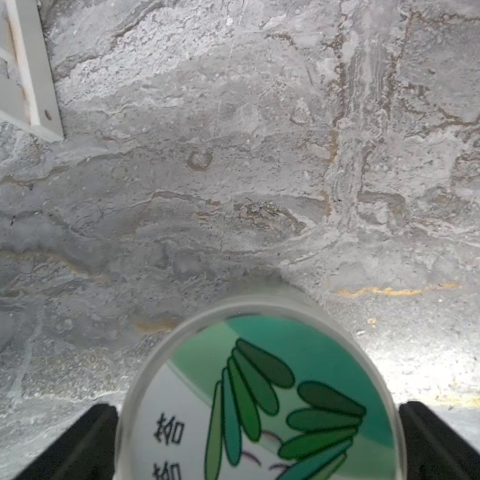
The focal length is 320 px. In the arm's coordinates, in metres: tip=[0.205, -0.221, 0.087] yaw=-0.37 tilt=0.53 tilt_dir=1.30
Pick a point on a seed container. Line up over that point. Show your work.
Seed container: at (261, 434)
Spot straight below the gripper: (259, 423)
Gap right in the picture ~ 0.001 m
Gap up in the picture ~ 0.000 m
Picture right, in the arm's axes = (cos(yaw), sin(yaw)) = (cos(-0.37), sin(-0.37)) = (0.932, -0.362)
Picture up, in the arm's axes = (-sin(yaw), cos(yaw)) = (0.362, 0.932)
Move = gap right * picture right + gap up * picture up = 0.001 * (0.932, -0.362) + 0.000 * (0.362, 0.932) = (0.001, 0.000) m
New position = tip + move = (0.205, -0.221) + (0.001, 0.000) = (0.206, -0.221) m
Distance to move = sqrt(0.001**2 + 0.000**2) = 0.001 m
Lined up to begin with (within 0.02 m)? 0.001 < 0.02, so yes
